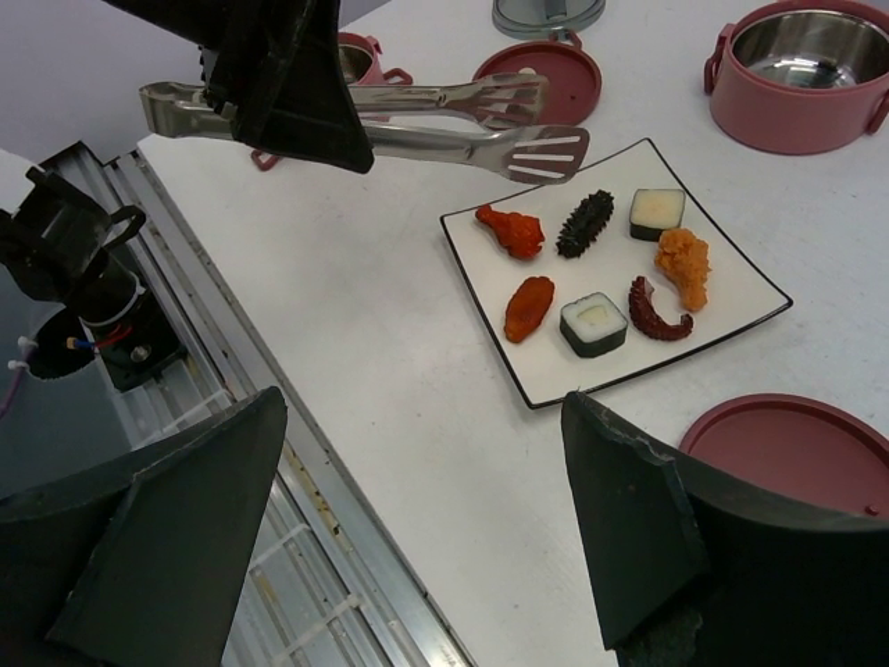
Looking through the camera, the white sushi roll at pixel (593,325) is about four hundred ten millimetres away.
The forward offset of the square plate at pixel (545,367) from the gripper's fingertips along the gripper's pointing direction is one hundred sixty-nine millimetres.
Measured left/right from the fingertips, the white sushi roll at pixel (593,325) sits one hundred seventeen millimetres to the right.
